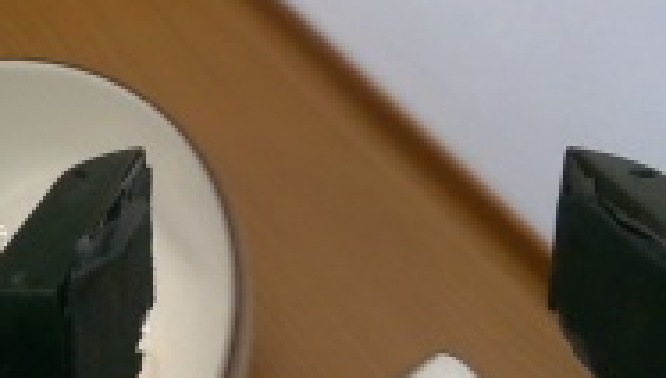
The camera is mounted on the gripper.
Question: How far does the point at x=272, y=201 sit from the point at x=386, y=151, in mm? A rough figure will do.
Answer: 37

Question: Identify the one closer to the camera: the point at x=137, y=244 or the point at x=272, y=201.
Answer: point at x=137, y=244

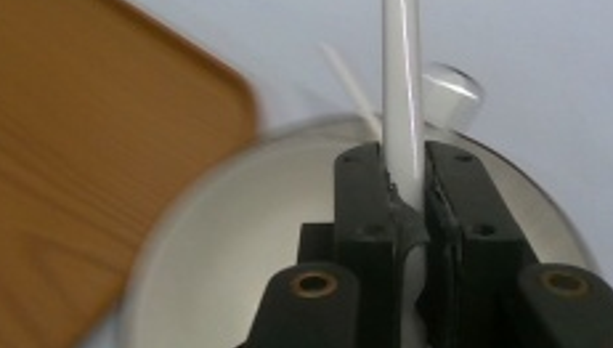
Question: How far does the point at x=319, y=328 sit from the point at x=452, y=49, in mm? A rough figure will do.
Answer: 259

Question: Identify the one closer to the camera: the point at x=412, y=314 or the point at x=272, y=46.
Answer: point at x=412, y=314

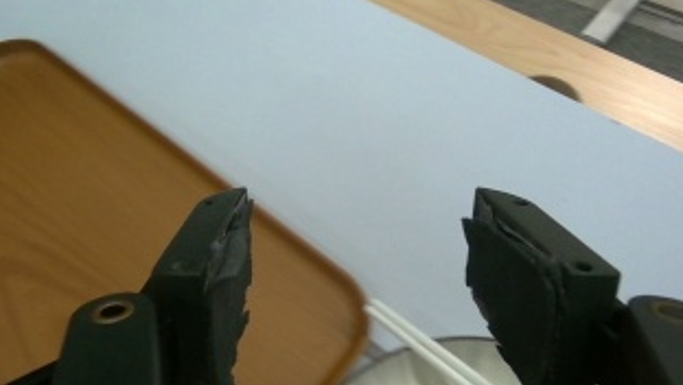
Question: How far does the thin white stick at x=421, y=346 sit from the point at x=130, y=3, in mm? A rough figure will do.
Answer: 388

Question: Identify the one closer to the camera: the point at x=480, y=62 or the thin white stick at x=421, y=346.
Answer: thin white stick at x=421, y=346

